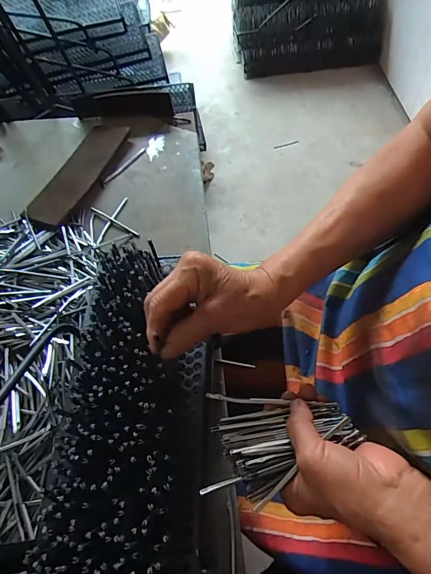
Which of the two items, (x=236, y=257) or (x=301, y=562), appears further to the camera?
(x=236, y=257)

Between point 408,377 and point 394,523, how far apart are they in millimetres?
97

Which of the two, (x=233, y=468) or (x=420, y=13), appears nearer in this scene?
(x=233, y=468)

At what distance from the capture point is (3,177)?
0.665 m

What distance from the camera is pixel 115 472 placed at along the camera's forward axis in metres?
0.293

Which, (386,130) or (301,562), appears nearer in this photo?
(301,562)

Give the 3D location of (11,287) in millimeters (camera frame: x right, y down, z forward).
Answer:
(-288, 0, 519)

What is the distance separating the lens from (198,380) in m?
0.377

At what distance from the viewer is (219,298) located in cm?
29.4

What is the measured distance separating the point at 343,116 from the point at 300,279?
1388mm

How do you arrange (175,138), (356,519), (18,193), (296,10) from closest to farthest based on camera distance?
1. (356,519)
2. (18,193)
3. (175,138)
4. (296,10)

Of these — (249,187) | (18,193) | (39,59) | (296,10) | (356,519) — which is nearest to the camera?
(356,519)

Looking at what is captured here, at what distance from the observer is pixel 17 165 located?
689 mm

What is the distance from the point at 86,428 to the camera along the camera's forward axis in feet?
1.033

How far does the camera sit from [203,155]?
4.622 ft

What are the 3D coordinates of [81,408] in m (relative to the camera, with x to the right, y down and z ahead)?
(-0.119, 0.108, 0.327)

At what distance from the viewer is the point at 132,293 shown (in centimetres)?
38.0

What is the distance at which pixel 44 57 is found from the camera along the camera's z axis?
34.96 inches

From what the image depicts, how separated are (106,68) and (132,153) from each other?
1.475 ft

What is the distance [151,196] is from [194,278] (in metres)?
0.375

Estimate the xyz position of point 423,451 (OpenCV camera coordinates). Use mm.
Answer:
(149, 119, 265)

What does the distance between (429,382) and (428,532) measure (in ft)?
0.307

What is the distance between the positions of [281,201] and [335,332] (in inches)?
37.70
